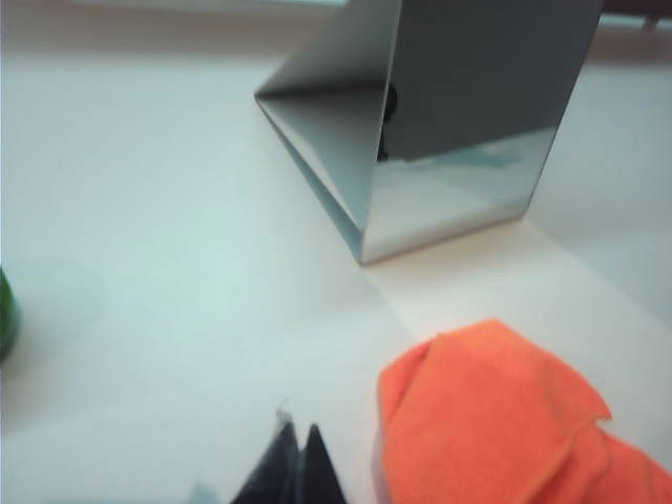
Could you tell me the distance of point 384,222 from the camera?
37.2cm

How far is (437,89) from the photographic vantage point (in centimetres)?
31.8

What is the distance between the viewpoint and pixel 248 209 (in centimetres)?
38.7

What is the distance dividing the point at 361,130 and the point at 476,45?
7.07 inches

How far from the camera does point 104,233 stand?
0.339m

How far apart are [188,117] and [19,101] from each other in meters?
0.132

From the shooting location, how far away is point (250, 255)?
1.181ft

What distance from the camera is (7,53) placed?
1.387ft

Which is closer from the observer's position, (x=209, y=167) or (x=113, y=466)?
(x=113, y=466)

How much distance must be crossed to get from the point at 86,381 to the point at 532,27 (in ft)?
1.204

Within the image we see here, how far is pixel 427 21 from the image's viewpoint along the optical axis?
0.925 feet

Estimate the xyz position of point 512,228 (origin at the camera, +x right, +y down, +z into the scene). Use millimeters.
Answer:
(162, -24, 461)

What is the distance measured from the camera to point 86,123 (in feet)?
1.304

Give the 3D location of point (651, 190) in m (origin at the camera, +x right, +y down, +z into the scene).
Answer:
(0.362, -0.074, 0.566)

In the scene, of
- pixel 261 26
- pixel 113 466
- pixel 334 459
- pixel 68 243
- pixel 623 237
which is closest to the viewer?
pixel 113 466

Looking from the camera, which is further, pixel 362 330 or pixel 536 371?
pixel 362 330

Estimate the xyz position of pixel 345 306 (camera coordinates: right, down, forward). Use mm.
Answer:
(1, 40, 355)

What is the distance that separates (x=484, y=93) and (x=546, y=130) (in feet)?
0.327

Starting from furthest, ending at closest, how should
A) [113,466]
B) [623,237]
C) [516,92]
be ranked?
[623,237] → [516,92] → [113,466]

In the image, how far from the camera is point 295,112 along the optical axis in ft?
1.542

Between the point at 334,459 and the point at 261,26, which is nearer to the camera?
the point at 334,459

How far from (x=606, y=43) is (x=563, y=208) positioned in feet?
1.605

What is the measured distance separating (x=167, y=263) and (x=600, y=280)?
14.90 inches
